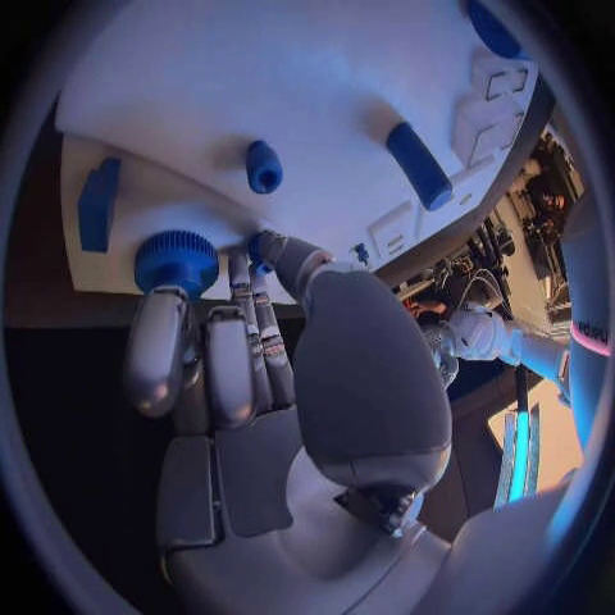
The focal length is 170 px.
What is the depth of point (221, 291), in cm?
16.7
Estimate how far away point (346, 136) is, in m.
0.064
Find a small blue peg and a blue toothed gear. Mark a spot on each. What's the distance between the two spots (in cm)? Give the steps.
Small blue peg: pixel (265, 168), depth ≈ 5.2 cm
Blue toothed gear: pixel (177, 260), depth ≈ 8.3 cm
Gap across the image ≈ 6.1 cm
Depth gap = 8.3 − 5.2 = 3.1 cm
Total distance = √(gap across the image² + depth gap²) = √(6.1² + 3.1²) = 6.8 cm
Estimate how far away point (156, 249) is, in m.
0.074
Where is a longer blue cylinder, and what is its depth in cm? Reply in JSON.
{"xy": [419, 165], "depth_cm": 5.8}
